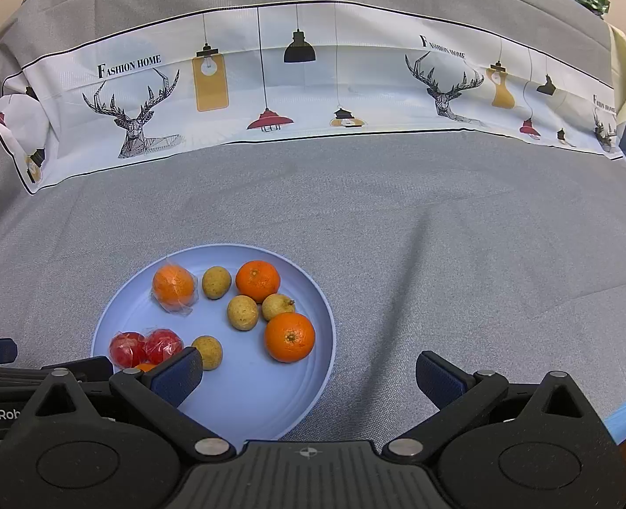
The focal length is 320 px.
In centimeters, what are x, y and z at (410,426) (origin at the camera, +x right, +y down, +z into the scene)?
(7.2, 12.3, 21.0)

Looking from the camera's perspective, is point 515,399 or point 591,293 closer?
point 515,399

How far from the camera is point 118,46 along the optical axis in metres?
0.452

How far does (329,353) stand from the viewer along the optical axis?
0.761 ft

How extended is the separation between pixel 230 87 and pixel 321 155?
0.244m

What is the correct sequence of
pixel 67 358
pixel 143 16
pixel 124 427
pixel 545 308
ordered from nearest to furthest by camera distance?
pixel 124 427 → pixel 67 358 → pixel 545 308 → pixel 143 16

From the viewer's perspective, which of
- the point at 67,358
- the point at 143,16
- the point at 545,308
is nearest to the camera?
the point at 67,358

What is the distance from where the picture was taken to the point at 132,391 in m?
0.073

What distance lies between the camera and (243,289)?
0.911 ft

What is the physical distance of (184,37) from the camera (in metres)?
0.479

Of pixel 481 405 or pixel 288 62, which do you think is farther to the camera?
pixel 288 62

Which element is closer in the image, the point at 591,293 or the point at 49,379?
the point at 49,379

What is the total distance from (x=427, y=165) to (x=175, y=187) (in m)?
0.367

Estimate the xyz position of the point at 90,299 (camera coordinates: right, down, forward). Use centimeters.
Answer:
(-22.9, 4.3, 28.4)

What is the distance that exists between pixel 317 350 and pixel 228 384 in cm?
7.4

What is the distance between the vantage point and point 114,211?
386 mm

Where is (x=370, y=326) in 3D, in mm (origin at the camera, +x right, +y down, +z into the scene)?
(49, 61, 277)

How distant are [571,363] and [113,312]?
1.438 ft

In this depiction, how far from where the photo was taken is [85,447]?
0.148ft

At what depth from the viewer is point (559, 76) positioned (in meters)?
0.588

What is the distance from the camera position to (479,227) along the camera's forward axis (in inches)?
14.92

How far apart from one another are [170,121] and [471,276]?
55.7 centimetres

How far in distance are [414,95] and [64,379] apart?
0.708 metres
